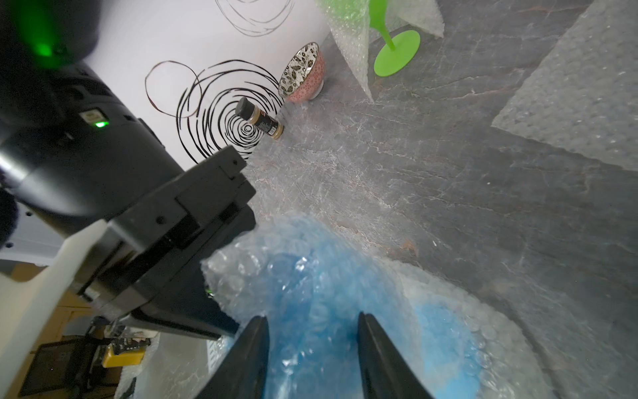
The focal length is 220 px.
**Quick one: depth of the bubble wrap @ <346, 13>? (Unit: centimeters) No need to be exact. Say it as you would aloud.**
Twenty-seven centimetres.

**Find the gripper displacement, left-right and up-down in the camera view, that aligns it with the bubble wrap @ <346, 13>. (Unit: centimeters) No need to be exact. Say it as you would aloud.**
Four centimetres right; sixteen centimetres up.

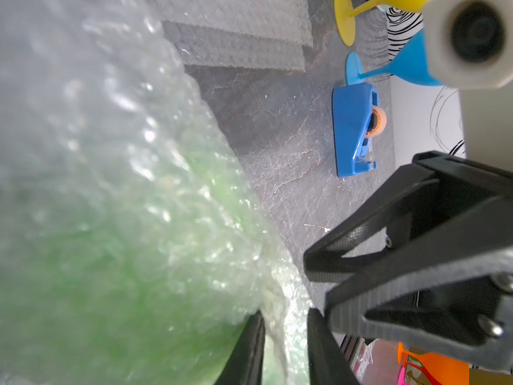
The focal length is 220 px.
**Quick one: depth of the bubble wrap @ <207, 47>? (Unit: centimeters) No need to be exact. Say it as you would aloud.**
Fifteen centimetres.

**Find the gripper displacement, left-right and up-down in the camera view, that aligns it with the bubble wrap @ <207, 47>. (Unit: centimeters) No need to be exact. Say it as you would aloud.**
Five centimetres left; ten centimetres up.

